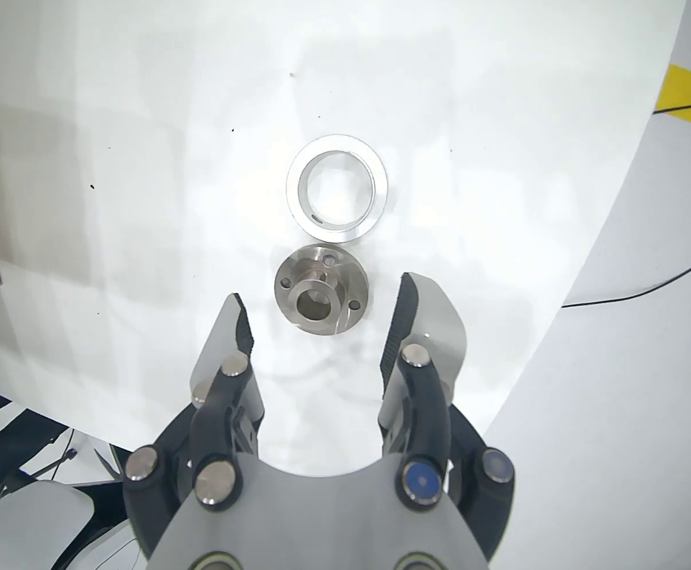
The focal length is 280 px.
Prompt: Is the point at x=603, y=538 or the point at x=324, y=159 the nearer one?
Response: the point at x=324, y=159

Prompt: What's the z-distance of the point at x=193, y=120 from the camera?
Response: 14.2 centimetres

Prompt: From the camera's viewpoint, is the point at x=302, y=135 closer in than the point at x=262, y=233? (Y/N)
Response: Y

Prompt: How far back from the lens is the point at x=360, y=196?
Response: 14.6 centimetres

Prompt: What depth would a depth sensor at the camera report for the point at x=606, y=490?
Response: 90.6 centimetres

